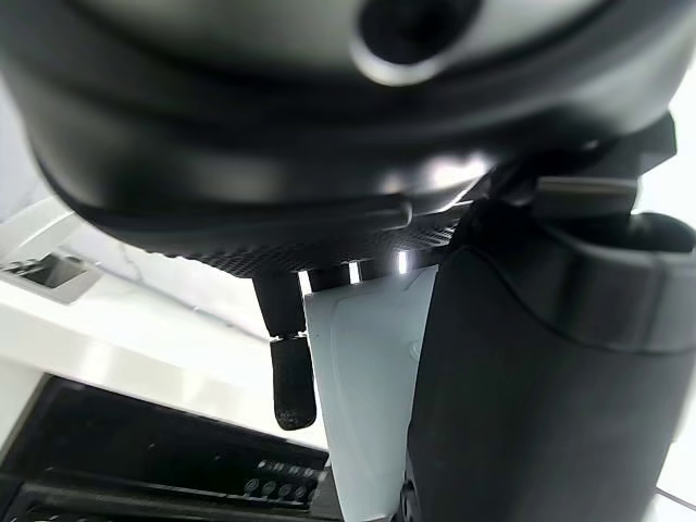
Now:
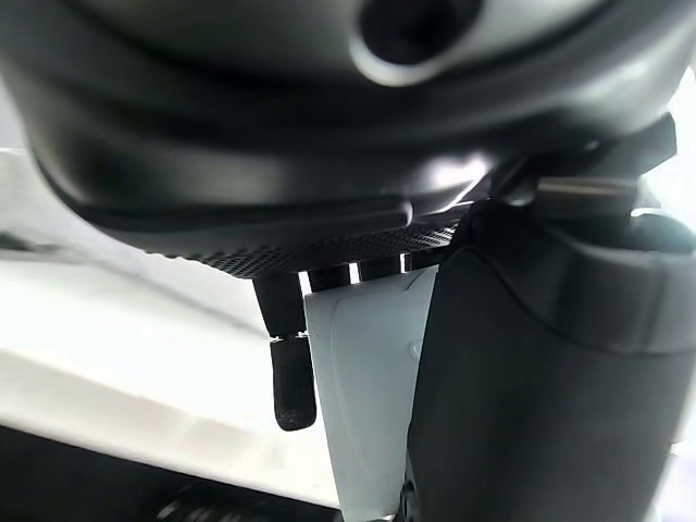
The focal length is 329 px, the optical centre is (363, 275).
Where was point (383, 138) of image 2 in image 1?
on the gripper
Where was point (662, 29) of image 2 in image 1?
on the gripper
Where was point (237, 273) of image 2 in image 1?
on the gripper
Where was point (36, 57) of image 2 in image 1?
on the gripper
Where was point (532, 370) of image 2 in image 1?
on the gripper
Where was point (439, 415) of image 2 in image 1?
on the gripper
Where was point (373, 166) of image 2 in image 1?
on the gripper
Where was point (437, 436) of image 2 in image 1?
on the gripper
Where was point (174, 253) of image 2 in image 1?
on the gripper
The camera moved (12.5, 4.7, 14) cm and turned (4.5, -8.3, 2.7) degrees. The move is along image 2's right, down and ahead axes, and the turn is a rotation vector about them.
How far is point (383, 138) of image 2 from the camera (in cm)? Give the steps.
In image 1: it moves with the camera, so can't triangulate
Depth ≈ 5.1 cm
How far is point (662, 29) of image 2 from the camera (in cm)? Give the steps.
In image 1: it moves with the camera, so can't triangulate
Depth ≈ 4.1 cm
